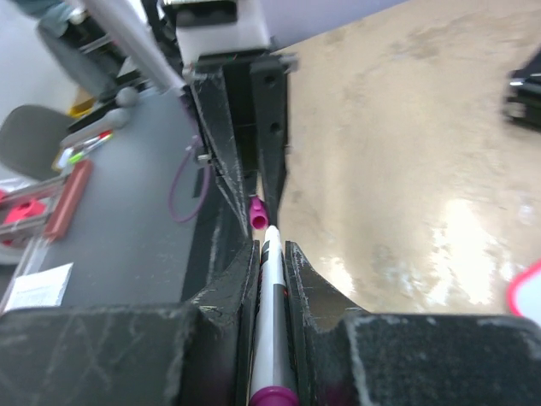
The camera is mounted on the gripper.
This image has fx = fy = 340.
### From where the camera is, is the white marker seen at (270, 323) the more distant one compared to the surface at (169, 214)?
no

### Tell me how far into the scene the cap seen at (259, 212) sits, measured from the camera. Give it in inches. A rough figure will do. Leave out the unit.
9

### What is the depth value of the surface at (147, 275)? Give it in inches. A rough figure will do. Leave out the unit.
22

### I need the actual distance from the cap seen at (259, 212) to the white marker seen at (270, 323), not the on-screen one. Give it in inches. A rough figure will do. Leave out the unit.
6

